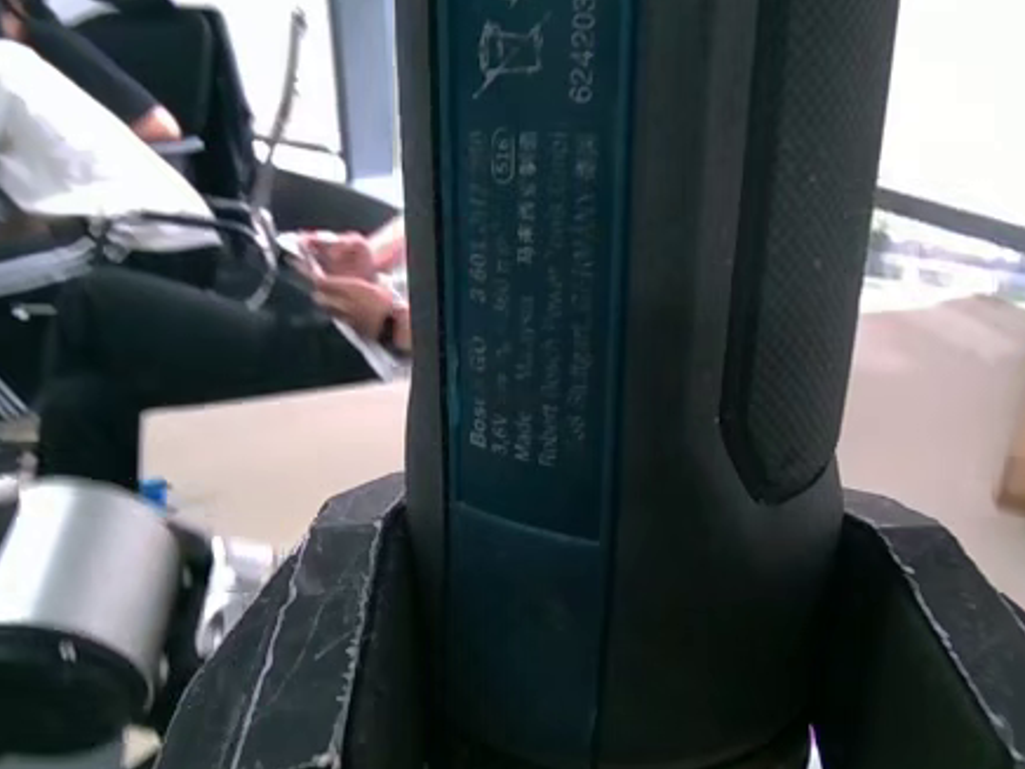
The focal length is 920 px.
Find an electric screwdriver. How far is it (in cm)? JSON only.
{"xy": [645, 29], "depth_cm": 5.6}
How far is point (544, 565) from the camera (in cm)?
6.8
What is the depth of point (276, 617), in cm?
6.7
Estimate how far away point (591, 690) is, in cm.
7.0
